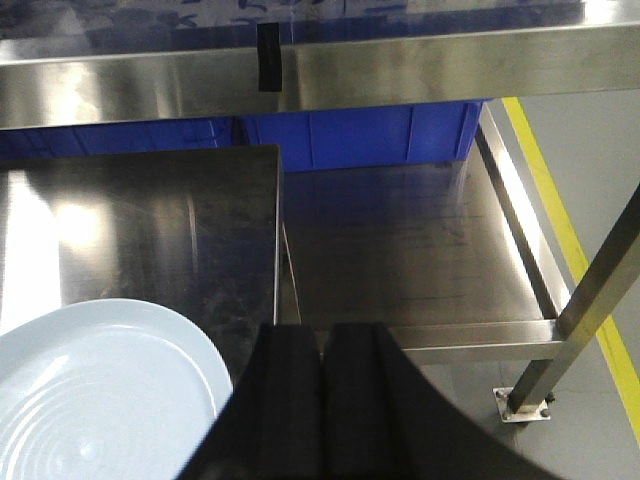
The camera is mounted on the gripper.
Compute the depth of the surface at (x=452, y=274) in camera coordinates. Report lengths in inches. 33.3 inches
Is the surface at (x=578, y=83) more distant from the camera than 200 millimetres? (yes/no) Yes
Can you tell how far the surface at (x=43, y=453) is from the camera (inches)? 11.2 inches
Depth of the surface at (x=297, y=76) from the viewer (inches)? 15.2 inches
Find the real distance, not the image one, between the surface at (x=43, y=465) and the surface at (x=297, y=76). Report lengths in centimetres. 30.4 centimetres
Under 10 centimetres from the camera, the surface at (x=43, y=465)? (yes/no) No
